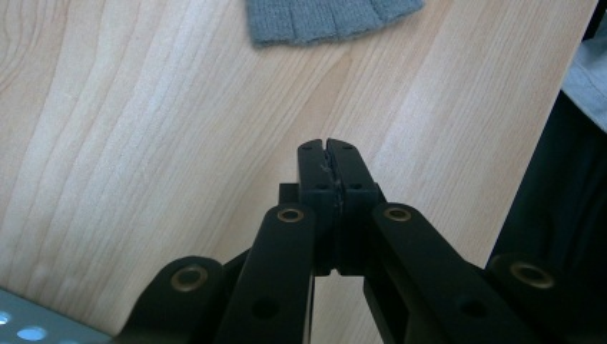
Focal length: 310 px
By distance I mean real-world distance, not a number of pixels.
### dist the spot at (580,321) to the spot at (80,281)?
18.3 centimetres

### does the spot at (80,281) sit further than 30 centimetres away from the lens
Answer yes or no.
No

### How far is the spot at (125,242) from me, looking through this camera?
About 15.1 centimetres from the camera.

### Let me know the depth of the spot at (112,313).
The spot at (112,313) sits about 14.8 centimetres away.

